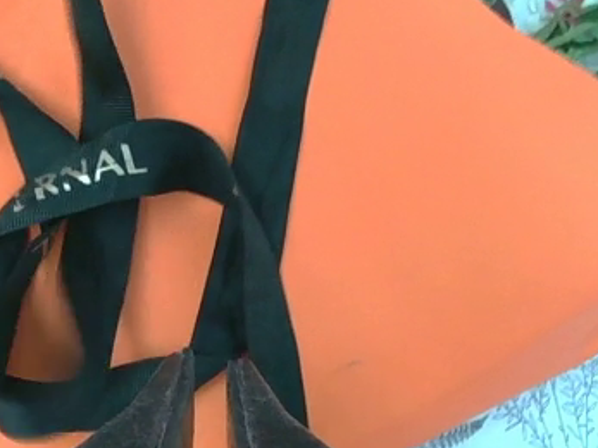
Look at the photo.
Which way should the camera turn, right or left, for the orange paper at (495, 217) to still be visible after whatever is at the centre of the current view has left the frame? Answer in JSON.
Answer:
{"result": "right"}
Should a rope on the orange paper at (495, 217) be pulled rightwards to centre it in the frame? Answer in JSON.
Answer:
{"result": "no"}
